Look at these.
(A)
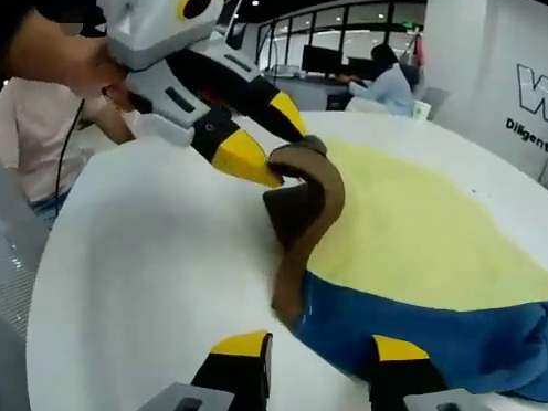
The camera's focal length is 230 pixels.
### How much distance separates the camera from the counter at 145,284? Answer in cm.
14 centimetres or so.

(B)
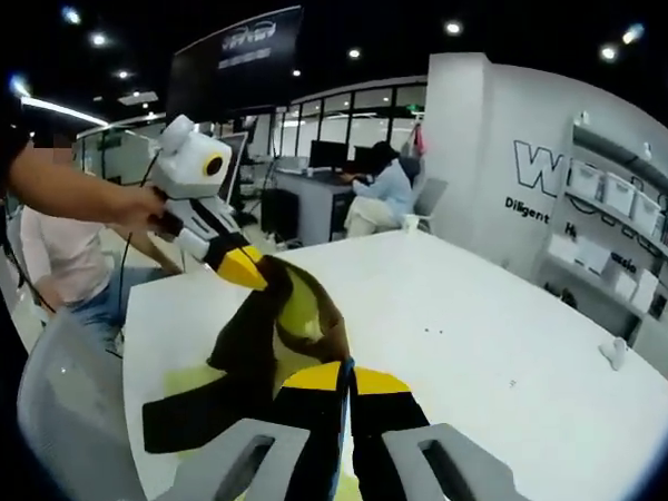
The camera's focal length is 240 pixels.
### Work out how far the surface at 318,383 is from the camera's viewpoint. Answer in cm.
Maybe 8 centimetres.

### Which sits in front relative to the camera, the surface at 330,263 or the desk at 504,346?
It's the desk at 504,346.

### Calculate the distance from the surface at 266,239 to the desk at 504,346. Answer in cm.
roughly 260 centimetres

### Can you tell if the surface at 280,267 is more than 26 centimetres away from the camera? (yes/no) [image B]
No.

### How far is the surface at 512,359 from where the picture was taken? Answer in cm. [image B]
I'd estimate 36 centimetres.

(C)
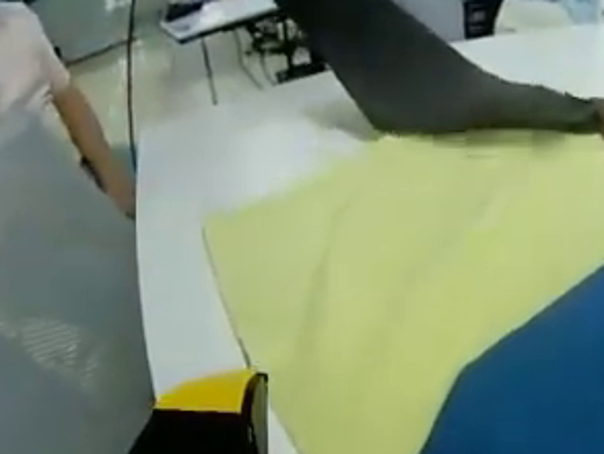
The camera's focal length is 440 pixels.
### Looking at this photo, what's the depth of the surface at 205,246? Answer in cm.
36 centimetres.

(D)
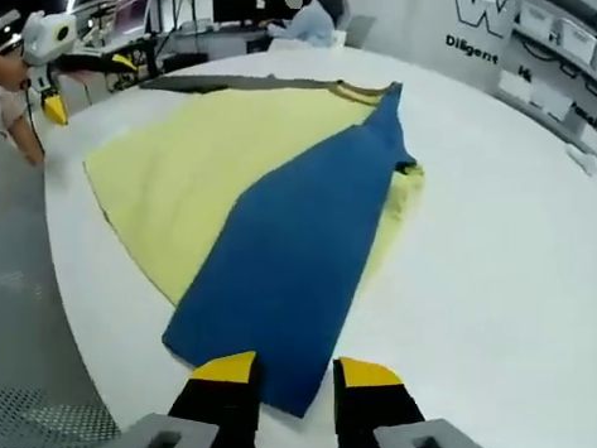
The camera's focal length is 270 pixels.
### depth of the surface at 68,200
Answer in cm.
The camera is 21 centimetres from the surface at 68,200.

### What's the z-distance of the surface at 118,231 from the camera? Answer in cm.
Depth: 18 centimetres.

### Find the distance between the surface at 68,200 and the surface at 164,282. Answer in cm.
18 centimetres

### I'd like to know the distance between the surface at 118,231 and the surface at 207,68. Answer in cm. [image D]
approx 58 centimetres

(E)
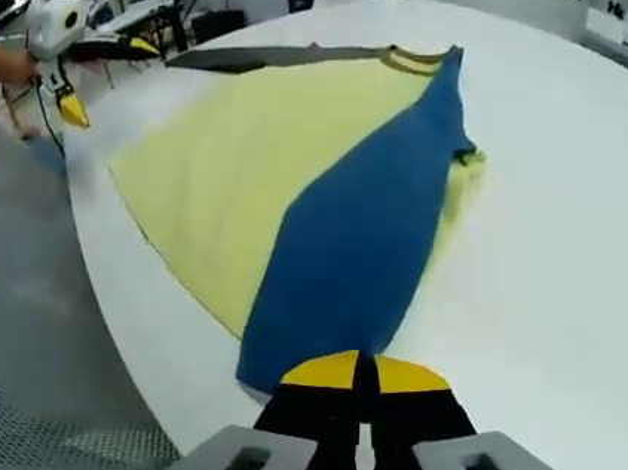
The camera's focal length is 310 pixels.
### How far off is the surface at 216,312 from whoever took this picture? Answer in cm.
Depth: 19 centimetres.

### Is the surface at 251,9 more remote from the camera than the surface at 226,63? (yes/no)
Yes.

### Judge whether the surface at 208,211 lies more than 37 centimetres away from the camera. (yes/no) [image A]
No.

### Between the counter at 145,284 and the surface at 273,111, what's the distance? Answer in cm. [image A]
15 centimetres or so.

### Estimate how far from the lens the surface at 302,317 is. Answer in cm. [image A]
The camera is 12 centimetres from the surface at 302,317.

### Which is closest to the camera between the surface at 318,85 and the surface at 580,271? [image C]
I'd say the surface at 580,271.

